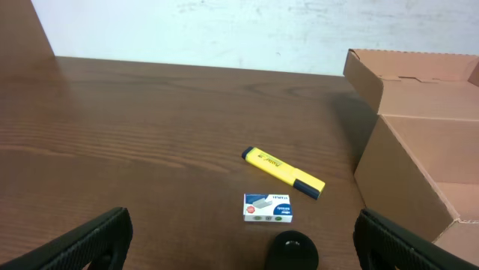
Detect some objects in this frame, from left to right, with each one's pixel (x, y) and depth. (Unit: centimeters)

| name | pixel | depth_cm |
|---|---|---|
| small white blue box | [267, 208] | 26.8 |
| black round object | [290, 250] | 23.0 |
| yellow highlighter | [313, 187] | 29.5 |
| brown cardboard box | [418, 166] | 20.7 |

